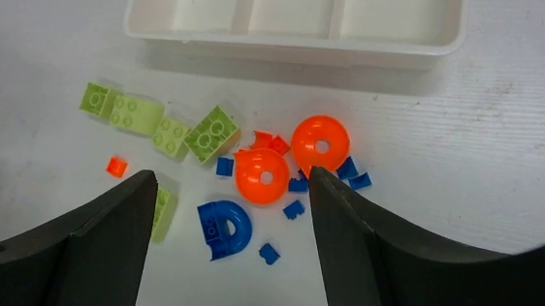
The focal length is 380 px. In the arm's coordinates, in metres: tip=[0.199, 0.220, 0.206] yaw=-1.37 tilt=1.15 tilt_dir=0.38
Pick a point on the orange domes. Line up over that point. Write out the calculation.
Orange domes: at (263, 175)
Going straight down, the gripper lands at: (322, 199)
Gap right in the picture ≈ -0.045 m
Gap up in the picture ≈ 0.019 m
Picture right, in the arm's axes = (cos(yaw), sin(yaw)) = (cos(-1.37), sin(-1.37)) = (0.199, -0.980)
Picture up, in the arm's axes = (-sin(yaw), cos(yaw)) = (0.980, 0.199)
Move = gap right × picture right + gap up × picture up = -0.045 × (0.199, -0.980) + 0.019 × (0.980, 0.199) = (0.010, 0.048) m
Goal = tip + move = (0.199, 0.220) + (0.010, 0.048) = (0.209, 0.268) m
Length of the move = √(0.010² + 0.048²) = 0.049 m
Already lined up (within 0.02 m)? 0.049 ≥ 0.02, so no
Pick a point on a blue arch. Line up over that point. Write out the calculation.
Blue arch: at (225, 228)
Going straight down, the gripper lands at: (322, 199)
Gap right in the picture ≈ -0.084 m
Gap up in the picture ≈ -0.023 m
Picture right, in the arm's axes = (cos(yaw), sin(yaw)) = (cos(-1.37), sin(-1.37)) = (0.199, -0.980)
Picture up, in the arm's axes = (-sin(yaw), cos(yaw)) = (0.980, 0.199)
Move = gap right × picture right + gap up × picture up = -0.084 × (0.199, -0.980) + (-0.023) × (0.980, 0.199) = (-0.039, 0.078) m
Goal = tip + move = (0.199, 0.220) + (-0.039, 0.078) = (0.160, 0.298) m
Length of the move = √((-0.039)² + 0.078²) = 0.087 m
Already lined up (within 0.02 m)? 0.087 ≥ 0.02, so no
